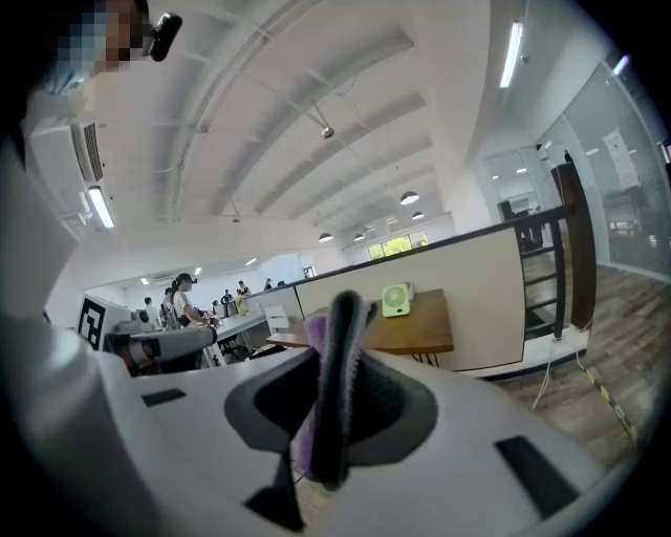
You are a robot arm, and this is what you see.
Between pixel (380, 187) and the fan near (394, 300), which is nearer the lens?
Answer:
the fan near (394, 300)
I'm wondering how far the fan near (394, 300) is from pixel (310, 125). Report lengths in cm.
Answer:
~340.7 cm
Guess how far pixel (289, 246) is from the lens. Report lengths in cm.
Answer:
~553.3 cm
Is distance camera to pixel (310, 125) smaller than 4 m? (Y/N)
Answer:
Y
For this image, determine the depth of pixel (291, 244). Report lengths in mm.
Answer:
~5600 mm
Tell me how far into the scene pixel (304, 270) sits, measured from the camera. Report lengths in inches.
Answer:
~232.7 in
